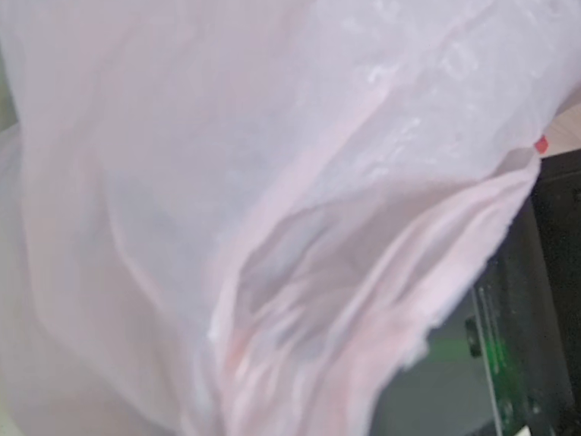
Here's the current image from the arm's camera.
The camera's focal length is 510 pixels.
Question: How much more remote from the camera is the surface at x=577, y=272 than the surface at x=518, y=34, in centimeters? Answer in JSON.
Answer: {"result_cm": 2.6}

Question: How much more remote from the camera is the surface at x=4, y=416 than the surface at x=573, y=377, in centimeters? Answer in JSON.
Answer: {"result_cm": 17.8}

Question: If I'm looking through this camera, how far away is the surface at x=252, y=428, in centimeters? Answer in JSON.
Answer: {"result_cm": 8.4}

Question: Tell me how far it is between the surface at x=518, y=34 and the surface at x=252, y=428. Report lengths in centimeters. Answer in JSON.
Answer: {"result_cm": 8.0}

